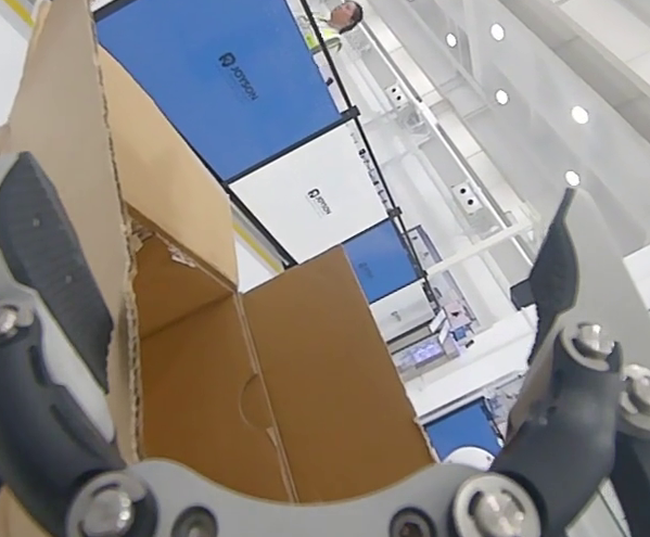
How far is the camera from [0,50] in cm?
178.3

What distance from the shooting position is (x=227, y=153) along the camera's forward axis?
3291mm

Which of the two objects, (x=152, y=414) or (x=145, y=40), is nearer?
(x=152, y=414)

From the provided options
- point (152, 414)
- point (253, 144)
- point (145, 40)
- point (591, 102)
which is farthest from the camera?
point (591, 102)

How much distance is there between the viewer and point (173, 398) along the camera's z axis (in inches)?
20.56

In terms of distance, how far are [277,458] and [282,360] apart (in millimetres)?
84

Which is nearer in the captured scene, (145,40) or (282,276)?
(282,276)

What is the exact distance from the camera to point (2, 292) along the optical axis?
8.2cm

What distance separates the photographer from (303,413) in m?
0.49

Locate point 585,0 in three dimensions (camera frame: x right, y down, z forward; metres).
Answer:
(2.912, -2.941, 5.363)

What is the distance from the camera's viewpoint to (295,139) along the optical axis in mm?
3384

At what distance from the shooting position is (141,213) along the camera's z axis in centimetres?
40.0

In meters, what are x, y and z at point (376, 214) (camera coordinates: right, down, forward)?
(0.432, -0.455, 4.358)

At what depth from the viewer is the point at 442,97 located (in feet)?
24.72

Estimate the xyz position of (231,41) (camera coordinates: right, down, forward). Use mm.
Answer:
(-497, -1208, 2604)

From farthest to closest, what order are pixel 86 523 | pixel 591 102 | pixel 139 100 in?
pixel 591 102
pixel 139 100
pixel 86 523

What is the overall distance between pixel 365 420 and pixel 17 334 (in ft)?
1.38

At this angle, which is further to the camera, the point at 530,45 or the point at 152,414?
the point at 530,45

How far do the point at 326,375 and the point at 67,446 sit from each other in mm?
429

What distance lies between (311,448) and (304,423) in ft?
0.07

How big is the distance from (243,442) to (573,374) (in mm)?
440

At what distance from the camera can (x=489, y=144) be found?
24.020ft

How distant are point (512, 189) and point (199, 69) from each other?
219.19 inches
